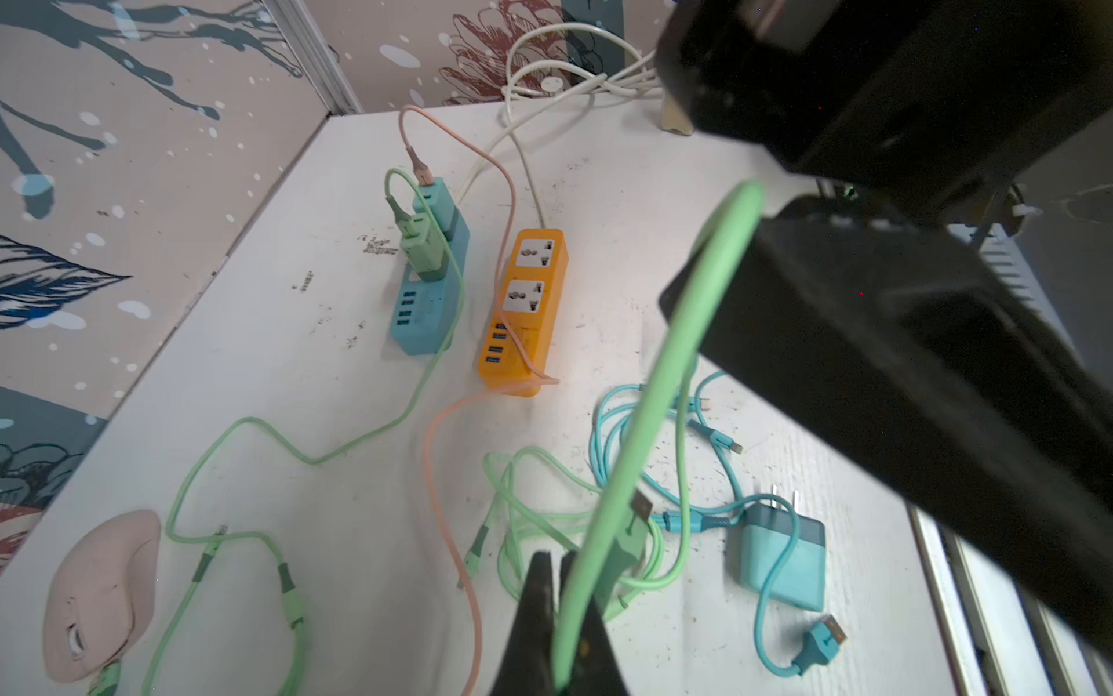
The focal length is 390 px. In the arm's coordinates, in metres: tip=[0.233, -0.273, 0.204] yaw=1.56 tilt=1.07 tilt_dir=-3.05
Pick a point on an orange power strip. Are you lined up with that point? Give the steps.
Orange power strip: pixel (523, 314)
Where the gripper would land if lowered straight down: (610, 597)
Gap right in the picture ≈ -0.057 m
Gap up in the picture ≈ 0.198 m
Picture right, in the arm's axes = (cos(yaw), sin(yaw)) = (cos(1.56), sin(1.56)) = (0.011, 1.000)
Picture up, in the arm's axes = (-sin(yaw), cos(yaw)) = (-1.000, 0.011)
Move = gap right · picture right + gap up · picture up = -0.057 · (0.011, 1.000) + 0.198 · (-1.000, 0.011) = (-0.199, -0.055) m
Target = tip + move = (0.233, -0.273) + (-0.199, -0.055) = (0.034, -0.328) m
Length of the move = √((-0.199)² + (-0.055)²) = 0.206 m
Lined up (within 0.02 m)? 0.206 ≥ 0.02, so no
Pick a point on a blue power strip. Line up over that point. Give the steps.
Blue power strip: pixel (422, 314)
Where the gripper would land if lowered straight down: (610, 597)
Gap right in the picture ≈ -0.154 m
Gap up in the picture ≈ 0.211 m
Picture right, in the arm's axes = (cos(yaw), sin(yaw)) = (cos(1.56), sin(1.56)) = (0.011, 1.000)
Picture up, in the arm's axes = (-sin(yaw), cos(yaw)) = (-1.000, 0.011)
Move = gap right · picture right + gap up · picture up = -0.154 · (0.011, 1.000) + 0.211 · (-1.000, 0.011) = (-0.213, -0.152) m
Target = tip + move = (0.233, -0.273) + (-0.213, -0.152) = (0.020, -0.425) m
Length of the move = √((-0.213)² + (-0.152)²) = 0.262 m
Already lined up (within 0.02 m)? 0.262 ≥ 0.02, so no
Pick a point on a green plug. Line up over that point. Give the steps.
Green plug: pixel (108, 673)
Where the gripper would land if lowered straight down: (610, 597)
Gap right in the picture ≈ -0.357 m
Gap up in the picture ≈ -0.041 m
Picture right, in the arm's axes = (cos(yaw), sin(yaw)) = (cos(1.56), sin(1.56)) = (0.011, 1.000)
Picture up, in the arm's axes = (-sin(yaw), cos(yaw)) = (-1.000, 0.011)
Move = gap right · picture right + gap up · picture up = -0.357 · (0.011, 1.000) + (-0.041) · (-1.000, 0.011) = (0.037, -0.357) m
Target = tip + move = (0.233, -0.273) + (0.037, -0.357) = (0.270, -0.630) m
Length of the move = √(0.037² + (-0.357)²) = 0.359 m
Already lined up (within 0.02 m)? 0.359 ≥ 0.02, so no
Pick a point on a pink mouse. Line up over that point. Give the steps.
Pink mouse: pixel (102, 596)
Where the gripper would land if lowered straight down: (610, 597)
Gap right in the picture ≈ -0.360 m
Gap up in the picture ≈ 0.002 m
Picture right, in the arm's axes = (cos(yaw), sin(yaw)) = (cos(1.56), sin(1.56)) = (0.011, 1.000)
Picture up, in the arm's axes = (-sin(yaw), cos(yaw)) = (-1.000, 0.011)
Move = gap right · picture right + gap up · picture up = -0.360 · (0.011, 1.000) + 0.002 · (-1.000, 0.011) = (-0.006, -0.360) m
Target = tip + move = (0.233, -0.273) + (-0.006, -0.360) = (0.227, -0.633) m
Length of the move = √((-0.006)² + (-0.360)²) = 0.360 m
Already lined up (within 0.02 m)? 0.360 ≥ 0.02, so no
